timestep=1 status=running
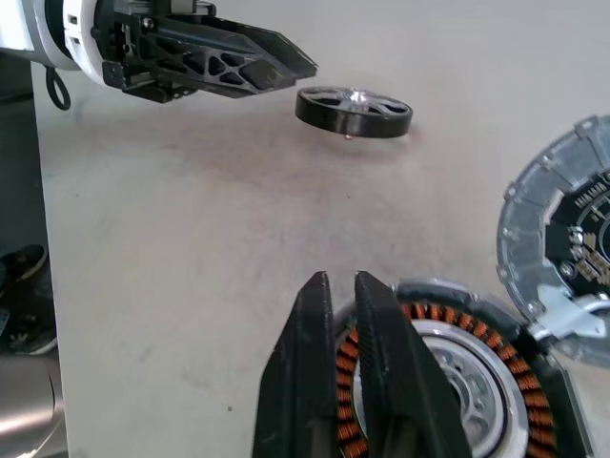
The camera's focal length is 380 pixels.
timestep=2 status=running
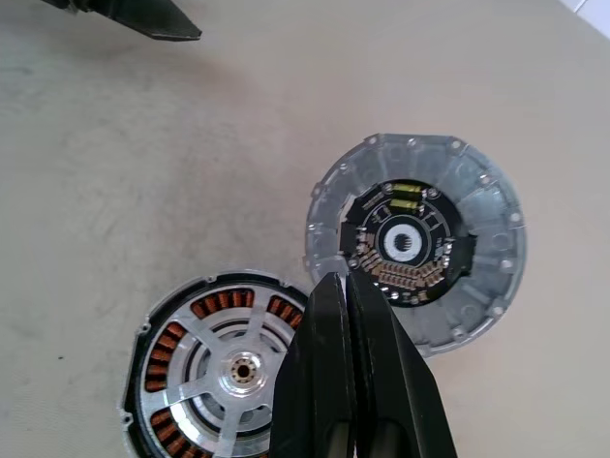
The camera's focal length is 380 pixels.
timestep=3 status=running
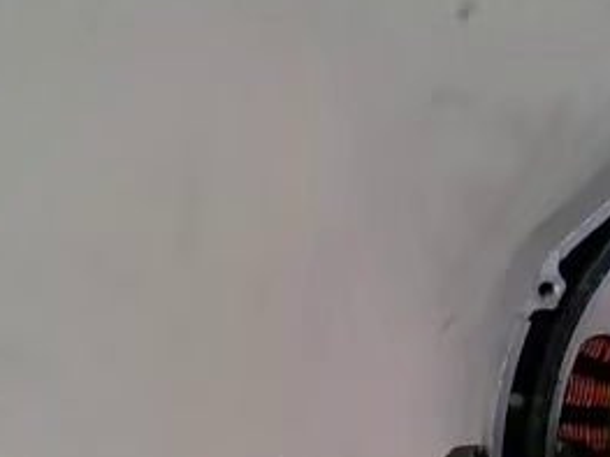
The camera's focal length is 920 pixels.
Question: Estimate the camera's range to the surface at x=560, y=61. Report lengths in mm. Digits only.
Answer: 136

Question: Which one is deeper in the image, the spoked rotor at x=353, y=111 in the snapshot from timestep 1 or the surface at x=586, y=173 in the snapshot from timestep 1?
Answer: spoked rotor at x=353, y=111 in the snapshot from timestep 1

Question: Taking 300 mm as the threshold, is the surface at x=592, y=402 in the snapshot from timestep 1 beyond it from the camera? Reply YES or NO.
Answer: NO.

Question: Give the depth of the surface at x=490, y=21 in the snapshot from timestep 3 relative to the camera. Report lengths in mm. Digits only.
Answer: 136

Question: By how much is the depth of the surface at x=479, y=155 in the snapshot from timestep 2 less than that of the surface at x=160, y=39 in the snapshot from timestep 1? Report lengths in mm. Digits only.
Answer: 46

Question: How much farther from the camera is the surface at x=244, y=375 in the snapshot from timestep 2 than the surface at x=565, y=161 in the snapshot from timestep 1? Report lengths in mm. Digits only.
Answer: 31

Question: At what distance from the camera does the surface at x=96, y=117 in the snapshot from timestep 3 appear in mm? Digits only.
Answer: 136

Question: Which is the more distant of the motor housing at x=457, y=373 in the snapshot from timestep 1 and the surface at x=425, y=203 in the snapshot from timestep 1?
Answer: surface at x=425, y=203 in the snapshot from timestep 1

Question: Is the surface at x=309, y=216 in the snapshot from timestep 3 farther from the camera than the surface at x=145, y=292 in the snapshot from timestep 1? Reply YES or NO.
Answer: NO.

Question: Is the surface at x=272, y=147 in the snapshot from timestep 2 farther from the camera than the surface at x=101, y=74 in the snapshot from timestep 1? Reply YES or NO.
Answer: YES.

